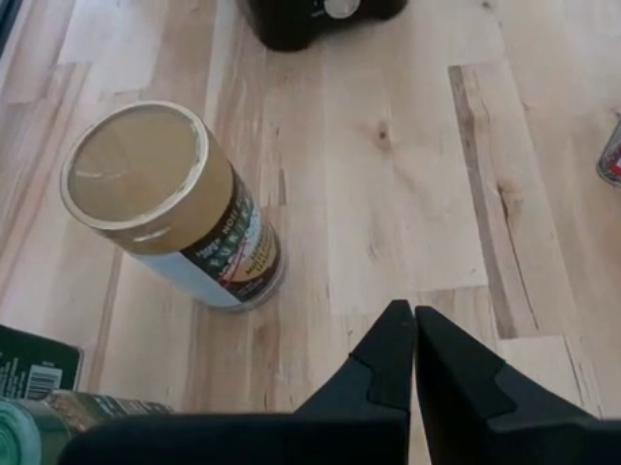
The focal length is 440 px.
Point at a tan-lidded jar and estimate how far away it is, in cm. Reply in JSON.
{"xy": [155, 190], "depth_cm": 16.3}
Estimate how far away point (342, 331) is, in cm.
24.2
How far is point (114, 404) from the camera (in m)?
0.18
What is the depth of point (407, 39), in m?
0.33
